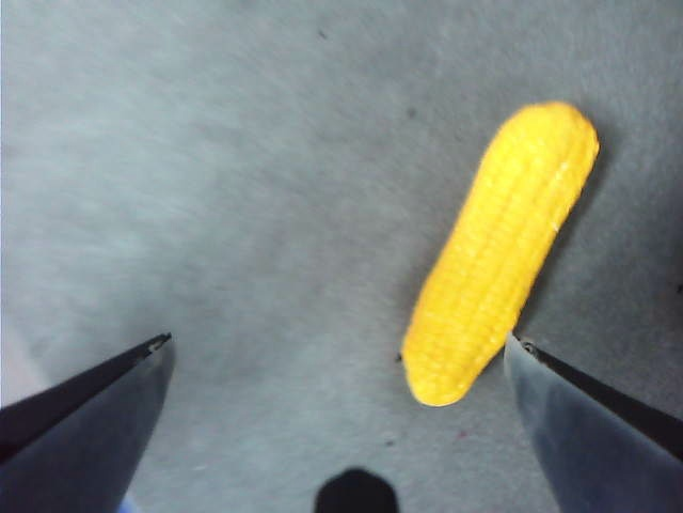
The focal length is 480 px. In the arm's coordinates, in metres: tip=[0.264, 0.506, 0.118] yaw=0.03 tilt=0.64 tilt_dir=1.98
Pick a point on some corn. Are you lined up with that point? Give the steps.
Corn: at (501, 251)
Spot straight below the gripper: (402, 354)
Gap right in the picture: about 0.044 m
Gap up in the picture: about 0.039 m
Picture right, in the arm's axes = (cos(yaw), sin(yaw)) = (cos(0.03), sin(0.03)) = (1.000, 0.030)
Picture up, in the arm's axes = (-sin(yaw), cos(yaw)) = (-0.030, 1.000)
Move = gap right * picture right + gap up * picture up = 0.044 * (1.000, 0.030) + 0.039 * (-0.030, 1.000) = (0.043, 0.040) m
New position = tip + move = (0.264, 0.506) + (0.043, 0.040) = (0.307, 0.546) m
Distance to move = sqrt(0.043^2 + 0.040^2) = 0.059 m
Lined up (within 0.02 m)? 0.059 >= 0.02, so no
